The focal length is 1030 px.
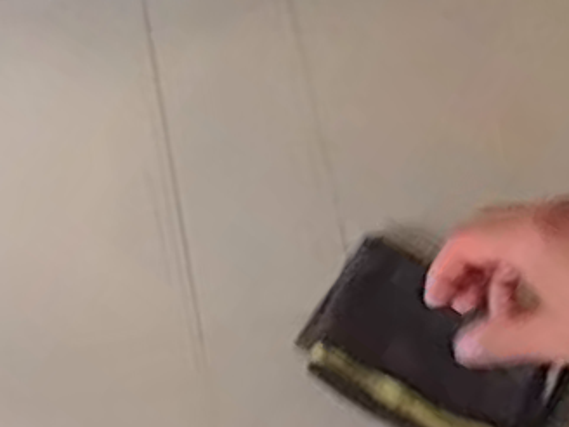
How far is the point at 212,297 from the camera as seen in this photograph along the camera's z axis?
2.135 ft

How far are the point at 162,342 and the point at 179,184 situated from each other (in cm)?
10.5

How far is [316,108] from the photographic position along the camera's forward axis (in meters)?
0.710

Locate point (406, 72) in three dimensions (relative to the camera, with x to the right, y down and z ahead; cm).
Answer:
(8.6, -9.9, 72.3)

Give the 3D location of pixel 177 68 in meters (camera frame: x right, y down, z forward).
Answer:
(-0.072, -0.098, 0.689)

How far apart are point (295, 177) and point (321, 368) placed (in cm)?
14.4

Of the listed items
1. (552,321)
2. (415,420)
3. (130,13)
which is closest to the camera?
(552,321)

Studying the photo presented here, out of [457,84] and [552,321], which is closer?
[552,321]

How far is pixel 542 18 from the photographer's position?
28.82 inches

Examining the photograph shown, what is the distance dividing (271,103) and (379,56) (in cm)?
8.4

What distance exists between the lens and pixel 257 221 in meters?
0.676

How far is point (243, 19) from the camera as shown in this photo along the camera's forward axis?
707 millimetres

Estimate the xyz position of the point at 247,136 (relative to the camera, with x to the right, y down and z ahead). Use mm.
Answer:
(-25, -52, 692)

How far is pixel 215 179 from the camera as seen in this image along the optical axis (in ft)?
2.226

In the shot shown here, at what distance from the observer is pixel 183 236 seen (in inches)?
25.96

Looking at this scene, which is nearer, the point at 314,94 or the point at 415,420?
the point at 415,420

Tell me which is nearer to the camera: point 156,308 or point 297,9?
point 156,308

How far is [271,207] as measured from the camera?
68.2 cm

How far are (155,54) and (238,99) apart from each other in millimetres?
64

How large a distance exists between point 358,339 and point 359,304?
0.83 inches

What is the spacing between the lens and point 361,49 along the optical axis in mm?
721

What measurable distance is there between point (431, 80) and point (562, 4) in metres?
0.109

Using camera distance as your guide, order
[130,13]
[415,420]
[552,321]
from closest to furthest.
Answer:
[552,321], [415,420], [130,13]
